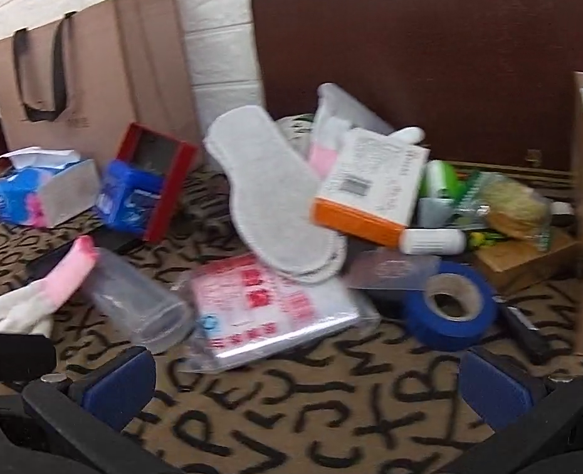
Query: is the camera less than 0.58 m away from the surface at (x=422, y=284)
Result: Yes.
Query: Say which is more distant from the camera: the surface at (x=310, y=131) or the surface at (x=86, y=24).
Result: The surface at (x=86, y=24).
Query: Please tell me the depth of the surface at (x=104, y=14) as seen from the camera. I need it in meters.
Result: 0.473 m.
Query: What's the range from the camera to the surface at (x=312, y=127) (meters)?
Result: 0.427 m.
